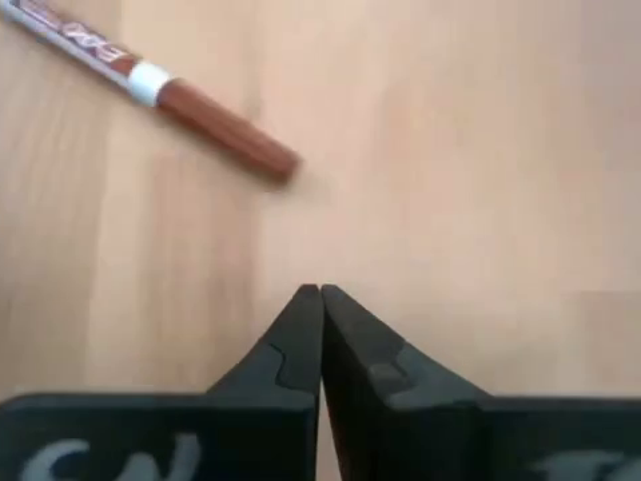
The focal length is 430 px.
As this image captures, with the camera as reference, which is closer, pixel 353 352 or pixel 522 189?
pixel 353 352

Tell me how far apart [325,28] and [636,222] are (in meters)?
0.115

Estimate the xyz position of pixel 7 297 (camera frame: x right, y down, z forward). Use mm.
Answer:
(-95, 17, 120)

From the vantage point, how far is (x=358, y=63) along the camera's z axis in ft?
0.483

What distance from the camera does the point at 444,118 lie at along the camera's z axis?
14.4cm

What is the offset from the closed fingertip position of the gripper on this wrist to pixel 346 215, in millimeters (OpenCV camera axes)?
(9, -25, 24)

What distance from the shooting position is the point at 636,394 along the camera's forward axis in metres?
0.126

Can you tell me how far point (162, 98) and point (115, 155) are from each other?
0.024m

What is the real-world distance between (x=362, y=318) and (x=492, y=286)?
0.061 metres

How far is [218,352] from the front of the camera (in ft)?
0.397

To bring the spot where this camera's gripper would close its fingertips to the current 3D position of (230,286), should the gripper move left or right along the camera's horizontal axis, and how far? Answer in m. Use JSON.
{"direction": "left", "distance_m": 0.025}

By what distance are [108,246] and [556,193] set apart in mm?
138

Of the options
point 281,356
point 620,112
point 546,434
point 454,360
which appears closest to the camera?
point 546,434

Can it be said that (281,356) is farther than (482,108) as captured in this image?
No

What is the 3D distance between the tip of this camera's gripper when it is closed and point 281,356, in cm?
4.2

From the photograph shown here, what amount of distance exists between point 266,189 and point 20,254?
7.9cm

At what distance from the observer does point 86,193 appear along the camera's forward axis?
13.0 cm

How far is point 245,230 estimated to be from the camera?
130 mm

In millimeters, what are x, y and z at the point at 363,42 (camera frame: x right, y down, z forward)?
(14, -68, 149)

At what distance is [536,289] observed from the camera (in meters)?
0.131

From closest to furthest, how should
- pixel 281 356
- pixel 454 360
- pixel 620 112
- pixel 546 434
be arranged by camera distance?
pixel 546 434, pixel 281 356, pixel 454 360, pixel 620 112

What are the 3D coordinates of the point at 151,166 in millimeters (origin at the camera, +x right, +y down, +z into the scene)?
(-55, -24, 134)

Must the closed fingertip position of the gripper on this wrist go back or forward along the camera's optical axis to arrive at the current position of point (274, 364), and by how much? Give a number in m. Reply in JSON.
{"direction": "back", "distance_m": 0.044}

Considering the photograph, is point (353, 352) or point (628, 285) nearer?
point (353, 352)

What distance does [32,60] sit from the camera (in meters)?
0.142

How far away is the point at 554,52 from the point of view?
0.497 ft
